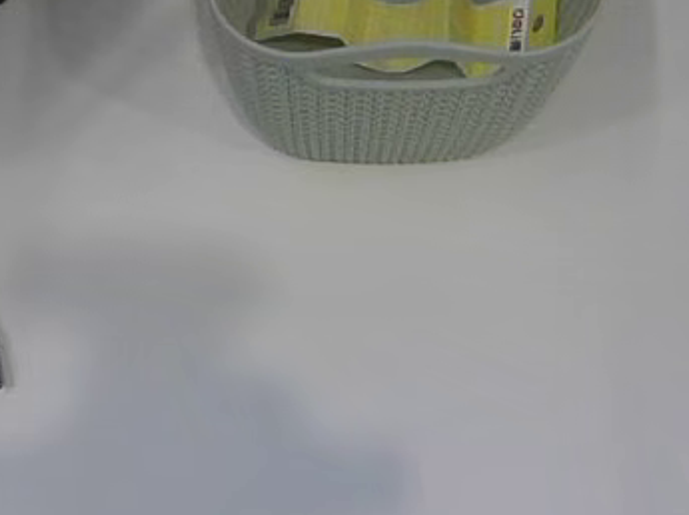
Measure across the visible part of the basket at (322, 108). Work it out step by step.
Physical span ~ 13.2 cm
Opposite edges: (218, 48), (580, 48)
Span in pixels = 580 - 218 = 362 px
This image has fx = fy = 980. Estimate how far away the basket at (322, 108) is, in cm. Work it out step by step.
Distance from the camera = focal length * physical span / span in pixels = 980 * 13.2 / 362 = 35.7 cm
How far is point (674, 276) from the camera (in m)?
0.417
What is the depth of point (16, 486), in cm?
39.2
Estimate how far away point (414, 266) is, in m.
0.421
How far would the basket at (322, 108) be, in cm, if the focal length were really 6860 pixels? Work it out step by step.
Distance from the camera = focal length * physical span / span in pixels = 6860 * 13.2 / 362 = 250.1 cm
